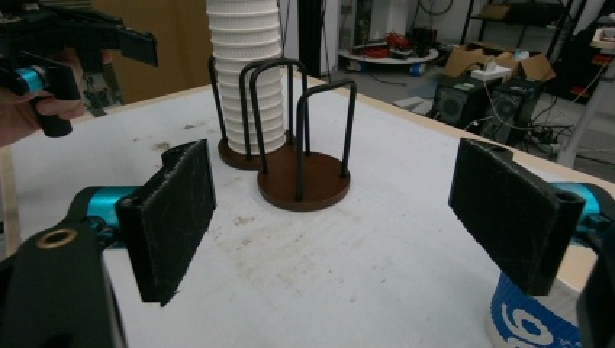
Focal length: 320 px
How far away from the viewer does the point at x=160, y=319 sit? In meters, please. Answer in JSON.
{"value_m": 0.23}

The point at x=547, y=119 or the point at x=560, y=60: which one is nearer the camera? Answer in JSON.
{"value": "point at x=547, y=119"}

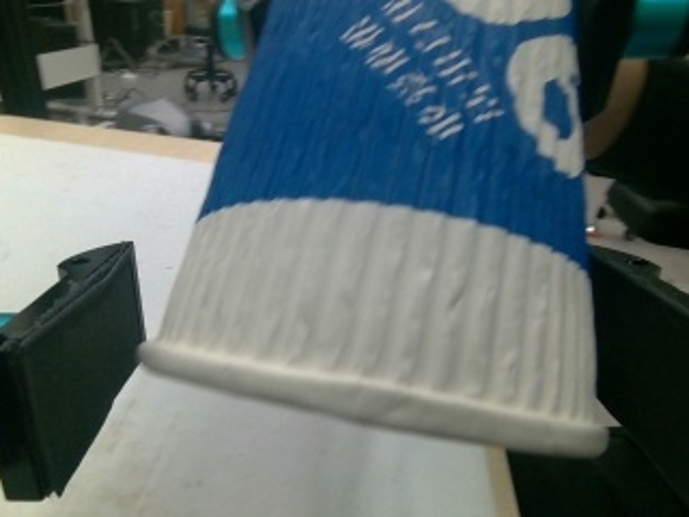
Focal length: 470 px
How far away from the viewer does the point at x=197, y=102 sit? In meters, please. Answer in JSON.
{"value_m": 2.87}

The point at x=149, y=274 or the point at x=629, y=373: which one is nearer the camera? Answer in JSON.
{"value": "point at x=629, y=373"}

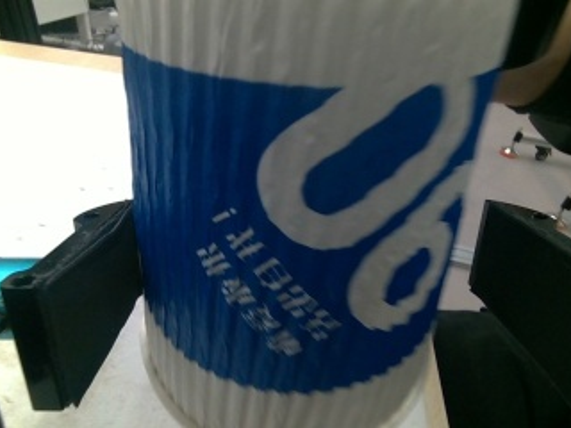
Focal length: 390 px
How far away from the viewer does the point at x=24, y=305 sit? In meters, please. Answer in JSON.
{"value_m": 0.05}

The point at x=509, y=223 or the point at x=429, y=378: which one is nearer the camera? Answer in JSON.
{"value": "point at x=509, y=223"}

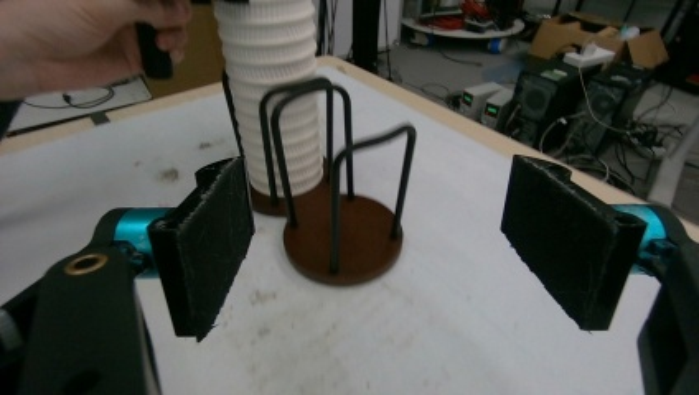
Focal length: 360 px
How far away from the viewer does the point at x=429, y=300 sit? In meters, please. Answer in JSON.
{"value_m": 0.28}

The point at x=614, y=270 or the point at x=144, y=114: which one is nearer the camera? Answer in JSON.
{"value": "point at x=614, y=270"}

